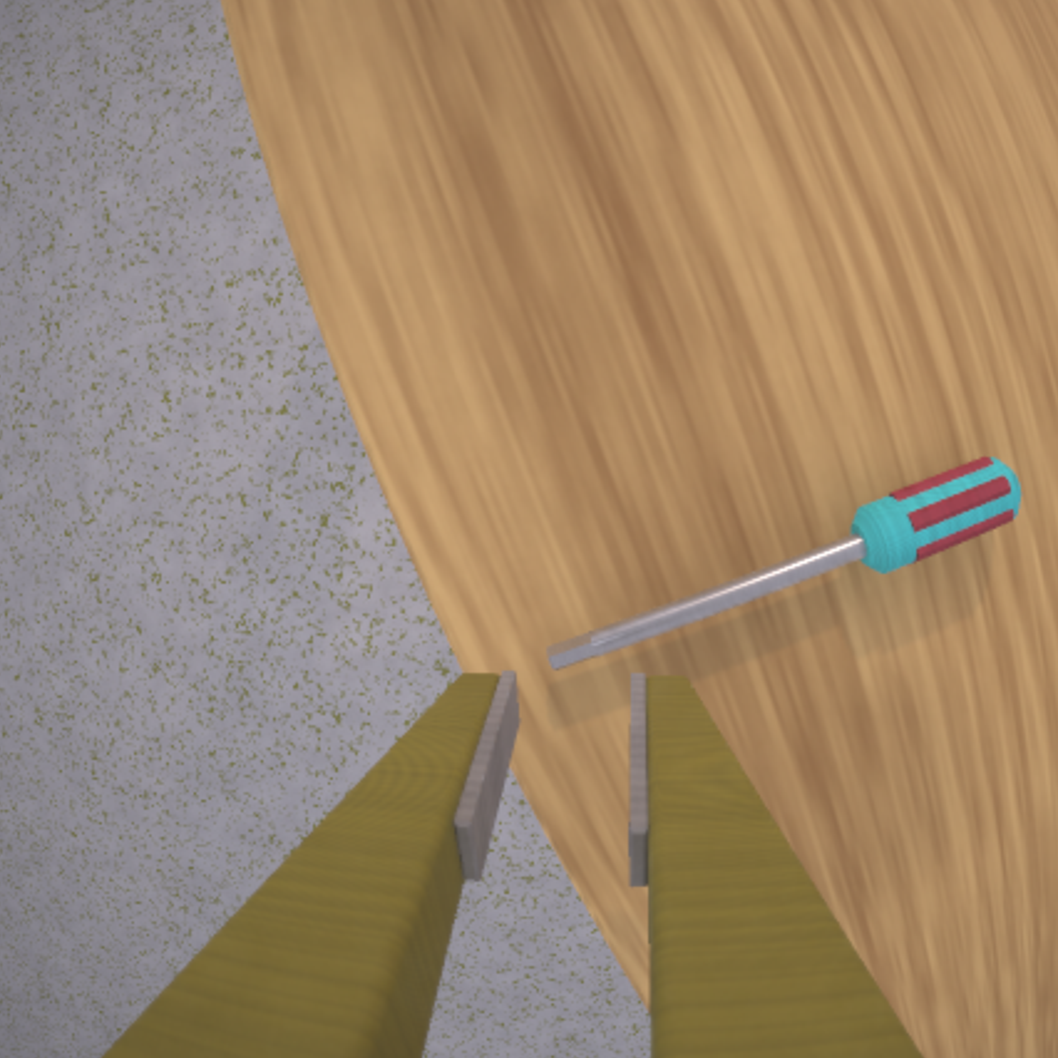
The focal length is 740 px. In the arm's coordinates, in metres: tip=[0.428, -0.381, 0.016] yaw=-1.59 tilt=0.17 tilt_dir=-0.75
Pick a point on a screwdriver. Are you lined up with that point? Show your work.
Screwdriver: pixel (875, 540)
Spot straight below the gripper: (567, 616)
Error right in the picture ≈ 0.066 m
Error up in the picture ≈ 0.019 m
Picture right, in the arm's axes = (cos(yaw), sin(yaw)) = (cos(-1.59), sin(-1.59)) = (-0.019, -1.000)
Picture up, in the arm's axes = (-sin(yaw), cos(yaw)) = (1.000, -0.019)
Move = error right · picture right + error up · picture up = 0.066 · (-0.019, -1.000) + 0.019 · (1.000, -0.019) = (0.018, -0.066) m
New position = tip + move = (0.428, -0.381) + (0.018, -0.066) = (0.446, -0.447) m
Length of the move = √(0.018² + (-0.066)²) = 0.068 m
Lined up (within 0.02 m)? 0.068 ≥ 0.02, so no
